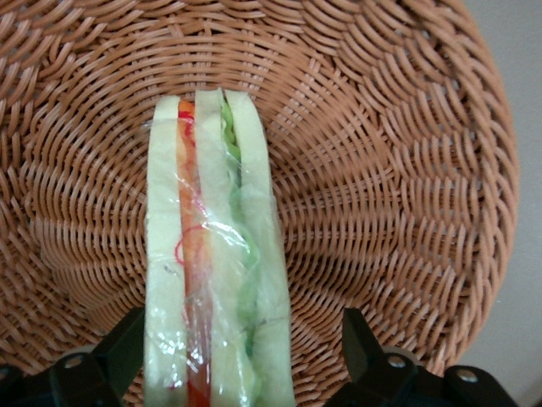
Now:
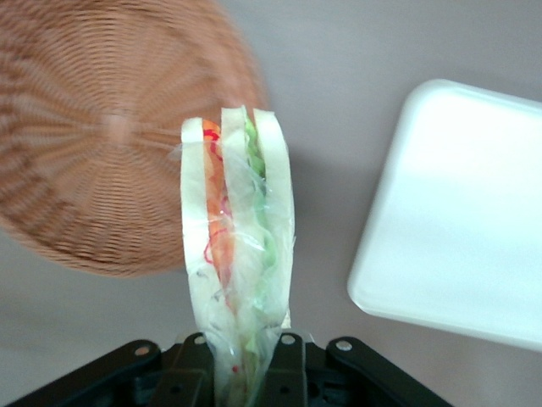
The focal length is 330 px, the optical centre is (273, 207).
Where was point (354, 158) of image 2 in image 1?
[529, 379]
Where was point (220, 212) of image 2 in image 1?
moved
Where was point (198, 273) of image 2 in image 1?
moved
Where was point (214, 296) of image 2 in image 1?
moved
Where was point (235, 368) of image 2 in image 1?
moved
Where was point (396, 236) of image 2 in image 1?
out of view
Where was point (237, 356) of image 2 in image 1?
moved
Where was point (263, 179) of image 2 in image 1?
moved
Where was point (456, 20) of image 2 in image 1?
out of view
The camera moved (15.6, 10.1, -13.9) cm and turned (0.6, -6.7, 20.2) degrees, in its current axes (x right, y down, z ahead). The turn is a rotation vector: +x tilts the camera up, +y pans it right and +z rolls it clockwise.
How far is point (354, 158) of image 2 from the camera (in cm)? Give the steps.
Same point in image 1: (529, 379)
Lens distortion: small
Without the rotation = (529, 379) rotated by (-0.6, 6.7, -20.2) degrees = (651, 285)
Shift in x = 651 − 354 = 297 px
Pixels from centre = 651 − 273 = 378 px
Depth = (focal length × move right − pixels from centre × move ahead) / shift = (330 × 15.6 − 378 × (-13.9)) / 297 = (5148 − (-5254.2)) / 297 = 10402.2 / 297 = 35.0 cm
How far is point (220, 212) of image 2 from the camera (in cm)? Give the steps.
Same point in image 1: it moved, so can't triangulate
Depth by eye ≈ 11.7 cm
